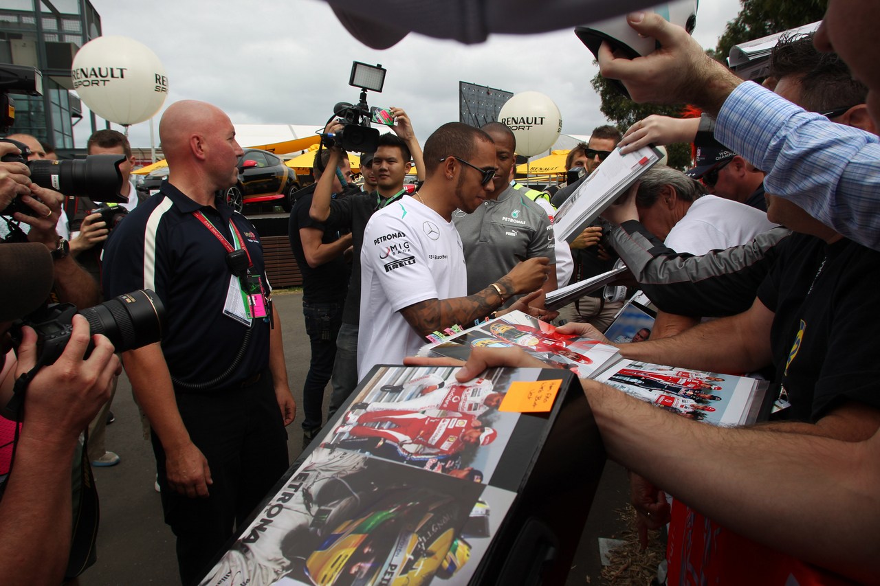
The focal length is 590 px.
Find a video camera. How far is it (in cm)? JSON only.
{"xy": [357, 113], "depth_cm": 226.1}
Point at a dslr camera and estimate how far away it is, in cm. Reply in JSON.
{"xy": [102, 319], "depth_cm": 101.4}
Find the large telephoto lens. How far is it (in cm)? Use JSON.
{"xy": [82, 177], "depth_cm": 125.9}
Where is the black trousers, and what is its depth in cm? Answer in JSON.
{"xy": [232, 464], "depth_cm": 157.0}
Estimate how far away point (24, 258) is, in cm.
85.1
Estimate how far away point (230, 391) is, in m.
1.540
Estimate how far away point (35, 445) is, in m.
0.903
